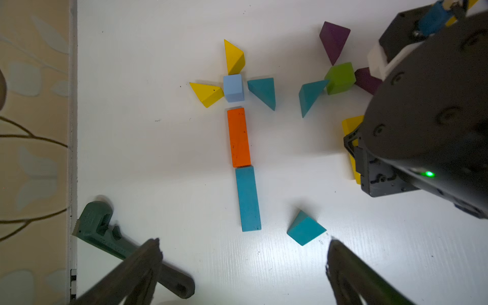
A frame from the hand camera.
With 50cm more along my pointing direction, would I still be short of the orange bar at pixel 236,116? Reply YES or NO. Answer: NO
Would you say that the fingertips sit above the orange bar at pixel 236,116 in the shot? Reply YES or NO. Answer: NO
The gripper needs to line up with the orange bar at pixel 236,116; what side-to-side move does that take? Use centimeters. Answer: left: 1.1
